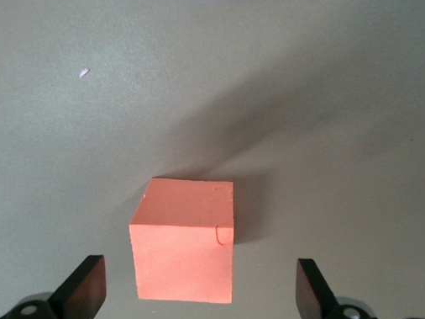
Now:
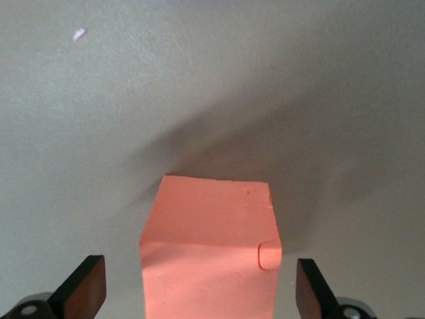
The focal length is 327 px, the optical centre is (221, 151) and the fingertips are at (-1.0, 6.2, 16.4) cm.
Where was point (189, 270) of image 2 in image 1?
[167, 246]
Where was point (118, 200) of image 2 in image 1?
[116, 199]
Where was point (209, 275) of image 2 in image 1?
[182, 250]
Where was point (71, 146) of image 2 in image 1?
[79, 156]
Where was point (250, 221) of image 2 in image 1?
[213, 210]
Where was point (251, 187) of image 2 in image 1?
[219, 185]
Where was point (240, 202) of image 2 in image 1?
[208, 196]
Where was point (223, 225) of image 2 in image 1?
[193, 213]
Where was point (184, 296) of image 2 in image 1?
[164, 267]
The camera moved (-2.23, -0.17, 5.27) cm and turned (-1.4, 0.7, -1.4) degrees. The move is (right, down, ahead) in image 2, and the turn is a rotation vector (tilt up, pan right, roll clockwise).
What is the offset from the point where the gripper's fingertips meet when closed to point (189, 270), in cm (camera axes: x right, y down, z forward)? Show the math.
Same point in image 1: (167, 246)
Lens distortion: small
With the camera's turn undone = (167, 246) rotated by (1.4, -0.7, 1.4) degrees = (161, 236)
Parallax in y = 236 - 270 = -34 px
Pixels from centre = 236 - 151 = 85 px
Depth = (focal length · move down - pixels from centre · move ahead) / parallax = (327 · (-0.17) - 85 · 5.27) / (-34) = (-55.59 - 447.95) / (-34) = -503.54 / (-34) = 14.8 cm
Right of the camera = (x - centre x) · depth / focal length = (189 - 221) · 14.8 / 327 = -1.4 cm
Down from the camera = (y - centre y) · depth / focal length = (270 - 151) · 14.8 / 327 = 5.4 cm
From the fingertips = (right, down, depth) - fingertips = (-1.4, 5.4, 14.8) - (-1.0, 6.2, 16.4) = (-0.4, -0.8, -1.6) cm
If I closed now, would that point be between the fingertips? yes
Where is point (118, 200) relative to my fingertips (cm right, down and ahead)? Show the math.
Same point in image 1: (116, 199)
Lens distortion: small
With the camera's turn undone = (116, 199) rotated by (1.4, -0.7, 1.4) degrees = (111, 188)
Parallax in y = 188 - 200 = -12 px
Pixels from centre = 188 - 151 = 37 px
Depth = (focal length · move down - pixels from centre · move ahead) / parallax = (327 · (-0.17) - 37 · 5.27) / (-12) = (-55.59 - 194.99) / (-12) = -250.58 / (-12) = 20.9 cm
Right of the camera = (x - centre x) · depth / focal length = (118 - 221) · 20.9 / 327 = -6.6 cm
Down from the camera = (y - centre y) · depth / focal length = (200 - 151) · 20.9 / 327 = 3.1 cm
From the fingertips = (right, down, depth) - fingertips = (-6.6, 3.1, 20.9) - (-1.0, 6.2, 16.4) = (-5.6, -3.1, 4.5) cm
If I closed now, would that point be between the fingertips? no
